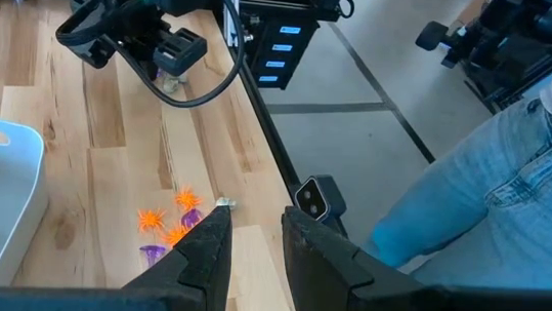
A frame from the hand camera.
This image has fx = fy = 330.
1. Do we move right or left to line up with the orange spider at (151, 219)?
Left.
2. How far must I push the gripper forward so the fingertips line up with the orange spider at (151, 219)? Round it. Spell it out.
Twenty-one centimetres.
